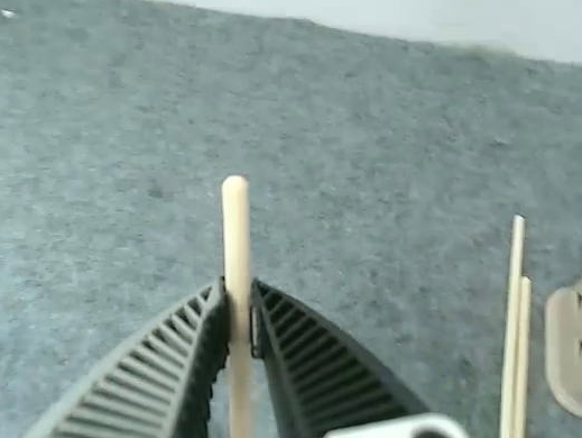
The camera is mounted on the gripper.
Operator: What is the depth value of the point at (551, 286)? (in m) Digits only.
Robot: 0.285
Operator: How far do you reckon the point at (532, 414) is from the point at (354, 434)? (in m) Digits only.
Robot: 0.220
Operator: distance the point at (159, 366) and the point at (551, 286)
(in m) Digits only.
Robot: 0.255
